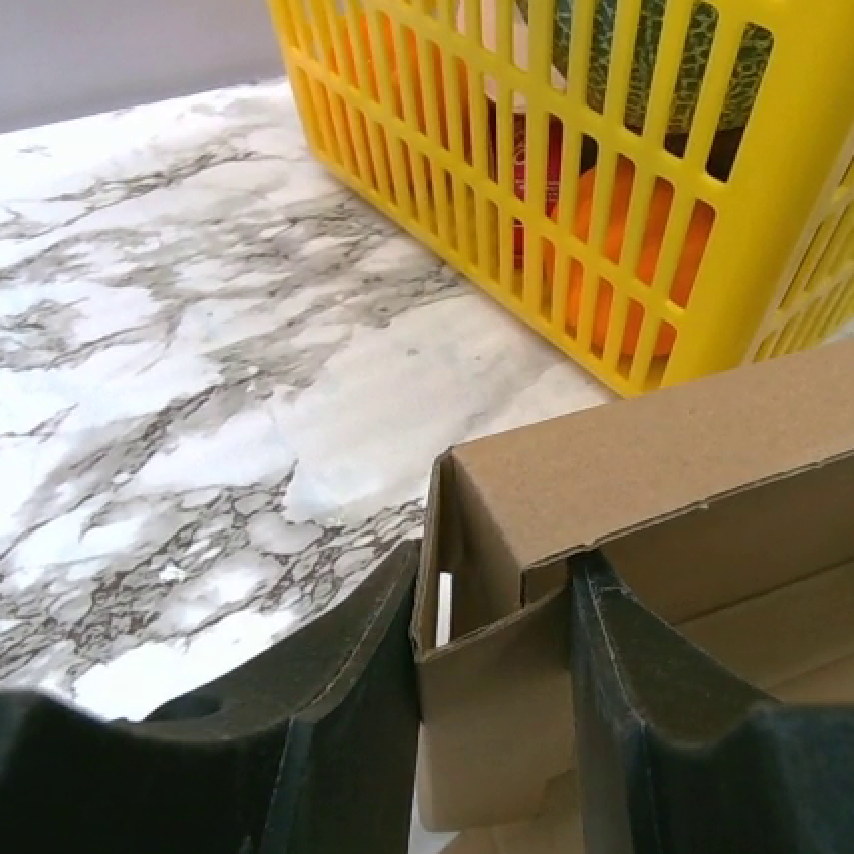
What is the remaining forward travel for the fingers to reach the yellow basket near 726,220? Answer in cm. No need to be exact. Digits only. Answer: 11
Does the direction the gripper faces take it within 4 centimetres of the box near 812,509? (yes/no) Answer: No.
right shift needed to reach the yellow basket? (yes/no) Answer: Yes.
